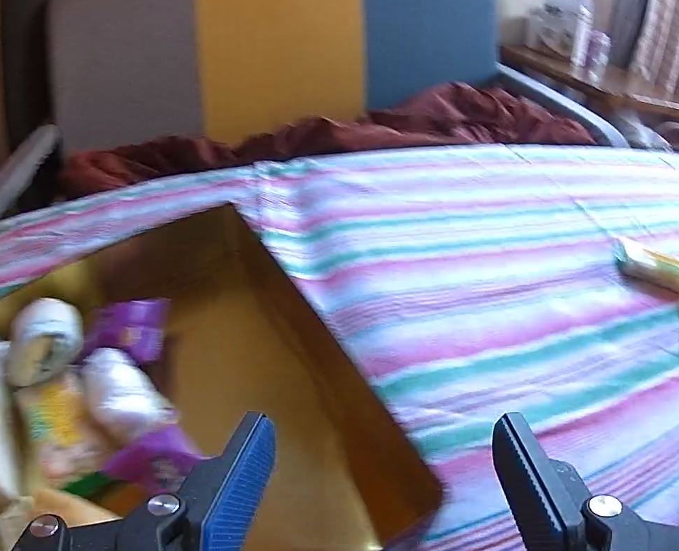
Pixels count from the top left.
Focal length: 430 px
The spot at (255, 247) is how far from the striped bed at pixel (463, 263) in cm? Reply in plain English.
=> Just about 17.4 cm.
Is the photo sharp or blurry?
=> Somewhat blurry
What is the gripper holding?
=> Nothing
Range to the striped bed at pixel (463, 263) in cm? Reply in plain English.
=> Roughly 35.8 cm from the viewpoint.
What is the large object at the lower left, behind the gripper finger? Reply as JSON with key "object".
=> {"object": "open gold-coloured box"}
